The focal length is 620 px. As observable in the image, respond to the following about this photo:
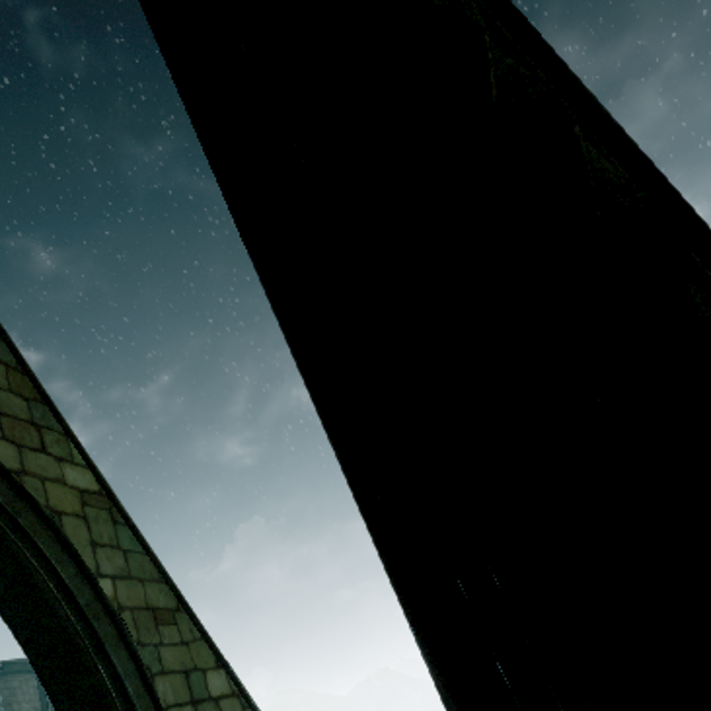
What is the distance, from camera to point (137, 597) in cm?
534

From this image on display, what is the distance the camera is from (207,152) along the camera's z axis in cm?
231

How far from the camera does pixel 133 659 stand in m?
4.89

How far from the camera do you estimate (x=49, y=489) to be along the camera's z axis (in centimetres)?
514

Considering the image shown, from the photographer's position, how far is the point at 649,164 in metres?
1.39

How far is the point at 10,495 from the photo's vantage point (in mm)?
4768

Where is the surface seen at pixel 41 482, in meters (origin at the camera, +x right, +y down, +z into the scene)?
(-2.77, 1.12, 5.12)

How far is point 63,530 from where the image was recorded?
16.4 ft

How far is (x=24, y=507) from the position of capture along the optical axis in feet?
15.8

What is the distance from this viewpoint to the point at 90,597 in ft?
16.1
